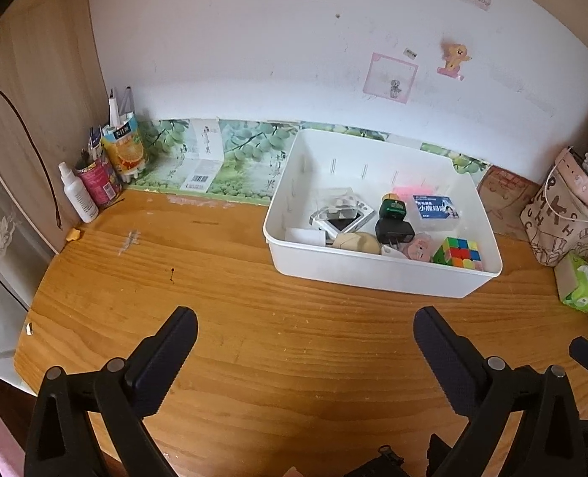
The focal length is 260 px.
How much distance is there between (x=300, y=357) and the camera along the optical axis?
0.27 metres

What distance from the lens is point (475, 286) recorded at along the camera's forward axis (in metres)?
0.28

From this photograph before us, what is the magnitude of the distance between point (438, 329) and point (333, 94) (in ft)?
1.21

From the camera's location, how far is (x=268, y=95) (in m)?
0.37

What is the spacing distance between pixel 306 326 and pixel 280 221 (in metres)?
0.14

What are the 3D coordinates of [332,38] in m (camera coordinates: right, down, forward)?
(0.051, -0.278, 0.278)

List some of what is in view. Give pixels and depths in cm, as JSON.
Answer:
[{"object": "bare bench", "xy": [260, 353], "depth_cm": 27.5}]

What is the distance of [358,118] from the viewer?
1.223ft

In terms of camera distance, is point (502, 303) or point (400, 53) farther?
point (502, 303)

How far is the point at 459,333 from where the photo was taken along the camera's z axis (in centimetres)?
28.4

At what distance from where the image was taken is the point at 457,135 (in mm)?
349

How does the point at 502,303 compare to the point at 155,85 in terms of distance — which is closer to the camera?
the point at 502,303

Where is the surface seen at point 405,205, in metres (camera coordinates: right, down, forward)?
(0.184, -0.054, 0.397)

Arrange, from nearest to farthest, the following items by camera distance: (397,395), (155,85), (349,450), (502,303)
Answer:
(349,450)
(397,395)
(502,303)
(155,85)

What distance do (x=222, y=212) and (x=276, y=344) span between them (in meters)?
0.23

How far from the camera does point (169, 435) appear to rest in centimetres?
20.5

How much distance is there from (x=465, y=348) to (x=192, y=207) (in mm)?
417

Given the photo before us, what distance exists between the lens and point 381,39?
0.26m
